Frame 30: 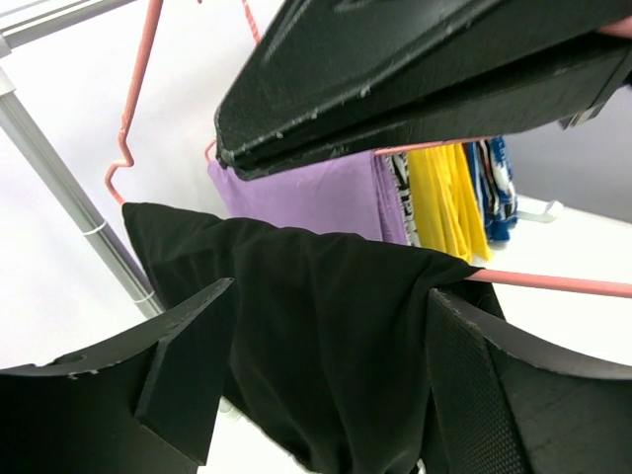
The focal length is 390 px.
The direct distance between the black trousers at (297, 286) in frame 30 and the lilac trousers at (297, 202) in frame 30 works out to 27 cm.
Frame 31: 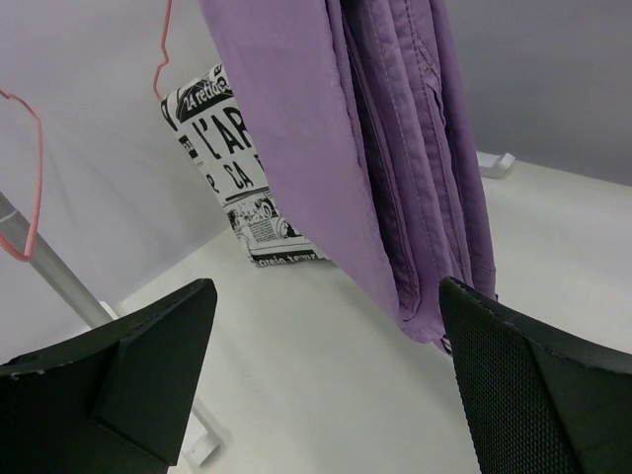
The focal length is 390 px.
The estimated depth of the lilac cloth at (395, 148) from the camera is 17 cm.
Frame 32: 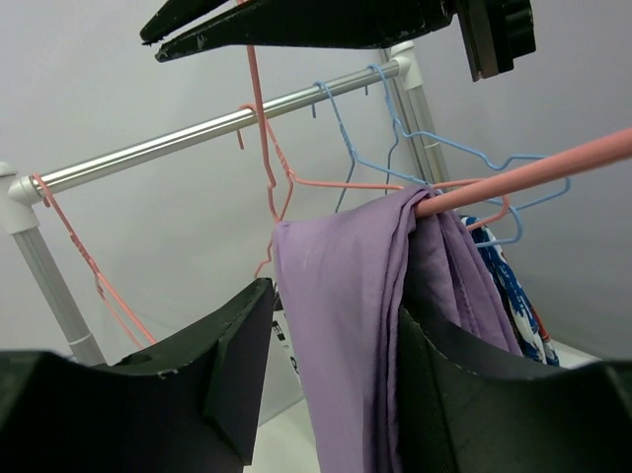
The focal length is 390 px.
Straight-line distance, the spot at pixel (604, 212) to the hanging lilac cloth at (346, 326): 54 cm.
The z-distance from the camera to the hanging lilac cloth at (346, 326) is 12 cm.
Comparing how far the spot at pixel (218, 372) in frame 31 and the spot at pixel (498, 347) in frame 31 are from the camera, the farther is the spot at pixel (218, 372) in frame 31.
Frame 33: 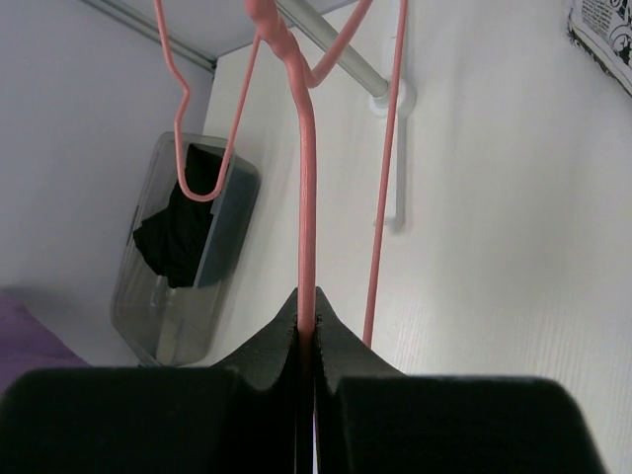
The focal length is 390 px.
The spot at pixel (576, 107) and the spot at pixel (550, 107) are 2 cm apart.
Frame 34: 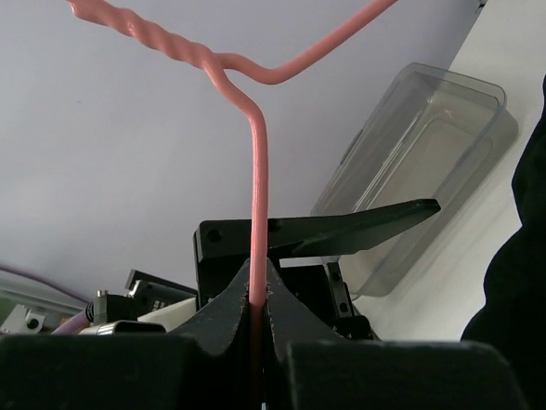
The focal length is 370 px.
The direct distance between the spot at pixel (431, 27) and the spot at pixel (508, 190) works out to 45 cm.
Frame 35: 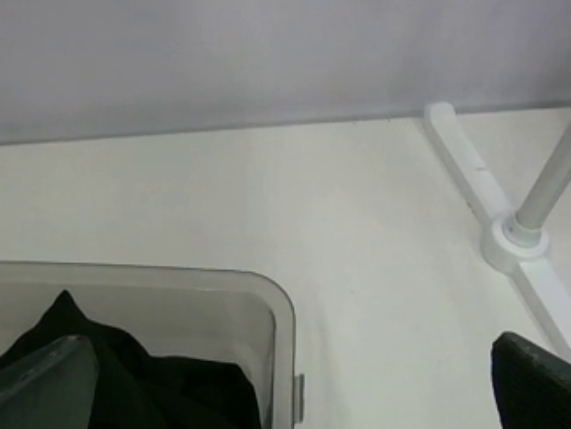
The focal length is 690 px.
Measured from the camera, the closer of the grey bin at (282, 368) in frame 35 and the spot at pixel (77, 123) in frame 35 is the grey bin at (282, 368) in frame 35.
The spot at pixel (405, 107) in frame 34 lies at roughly 77 cm from the camera.
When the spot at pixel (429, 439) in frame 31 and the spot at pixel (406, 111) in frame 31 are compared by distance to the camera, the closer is the spot at pixel (406, 111) in frame 31.
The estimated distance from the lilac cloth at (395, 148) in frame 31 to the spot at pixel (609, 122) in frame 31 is 49 cm.
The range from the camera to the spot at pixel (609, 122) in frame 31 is 49 cm.
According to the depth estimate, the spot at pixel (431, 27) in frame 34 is 81 cm from the camera.
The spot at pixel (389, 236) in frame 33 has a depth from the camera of 50 cm.
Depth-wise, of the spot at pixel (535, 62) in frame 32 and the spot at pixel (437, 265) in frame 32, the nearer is the spot at pixel (437, 265) in frame 32.
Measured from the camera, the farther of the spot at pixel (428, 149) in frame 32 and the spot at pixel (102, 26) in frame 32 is the spot at pixel (428, 149) in frame 32.
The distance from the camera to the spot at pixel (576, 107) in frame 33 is 38 cm.
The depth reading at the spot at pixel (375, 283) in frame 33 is 49 cm.
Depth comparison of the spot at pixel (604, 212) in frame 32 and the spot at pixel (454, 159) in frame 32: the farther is the spot at pixel (454, 159) in frame 32.
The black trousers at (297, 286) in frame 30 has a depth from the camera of 18 cm.
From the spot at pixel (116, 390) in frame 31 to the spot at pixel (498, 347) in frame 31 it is 9 cm.
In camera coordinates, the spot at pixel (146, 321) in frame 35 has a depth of 54 cm.
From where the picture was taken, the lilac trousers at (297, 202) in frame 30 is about 44 cm away.
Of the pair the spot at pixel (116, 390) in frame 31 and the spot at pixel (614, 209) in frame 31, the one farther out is the spot at pixel (614, 209) in frame 31.
